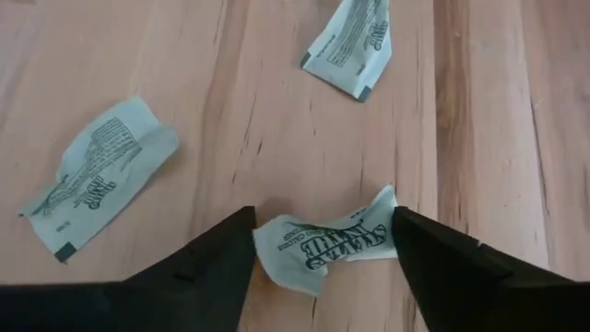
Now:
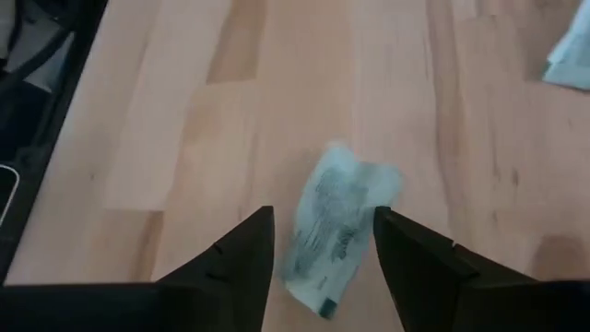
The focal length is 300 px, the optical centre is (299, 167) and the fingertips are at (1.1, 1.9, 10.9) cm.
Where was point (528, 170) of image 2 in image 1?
[271, 141]
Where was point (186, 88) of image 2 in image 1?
out of view
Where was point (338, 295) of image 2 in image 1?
[81, 242]
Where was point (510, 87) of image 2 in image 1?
[278, 68]
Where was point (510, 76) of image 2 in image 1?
[281, 58]
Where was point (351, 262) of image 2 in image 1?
[102, 214]
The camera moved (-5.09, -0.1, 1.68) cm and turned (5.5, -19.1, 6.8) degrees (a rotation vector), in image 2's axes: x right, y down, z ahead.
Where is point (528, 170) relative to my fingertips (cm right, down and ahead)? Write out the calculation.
In image 1: (271, 141)
Lens distortion: small
With the camera's turn undone = (271, 141) rotated by (-5.5, 19.1, -6.8) degrees = (371, 167)
Disparity in x = 371 - 528 = -157 px
Pixels from centre = 371 - 299 = 72 px
Depth = (focal length * move right - pixels from centre * move ahead) / disparity = (300 * (-5.09) - 72 * 1.68) / (-157) = (-1527 - 120.96) / (-157) = -1647.96 / (-157) = 10.5 cm
Right of the camera = (x - centre x) * depth / focal length = (528 - 299) * 10.5 / 300 = 8.0 cm
Down from the camera = (y - centre y) * depth / focal length = (170 - 167) * 10.5 / 300 = 0.1 cm
Offset = (right, down, depth) - fingertips = (8.0, 0.1, 10.5) - (1.1, 1.9, 10.9) = (6.9, -1.8, -0.4) cm
Is that point where the fingertips would close? no
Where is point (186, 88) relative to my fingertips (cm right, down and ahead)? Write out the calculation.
In image 1: out of view, so can't triangulate
Estimated depth ~ 17.2 cm
Right of the camera = (x - centre x) * depth / focal length = (186 - 299) * 17.2 / 300 = -6.5 cm
Down from the camera = (y - centre y) * depth / focal length = (88 - 167) * 17.2 / 300 = -4.5 cm
Offset = (right, down, depth) - fingertips = (-6.5, -4.5, 17.2) - (1.1, 1.9, 10.9) = (-7.6, -6.4, 6.3) cm
Is that point where the fingertips would close? no
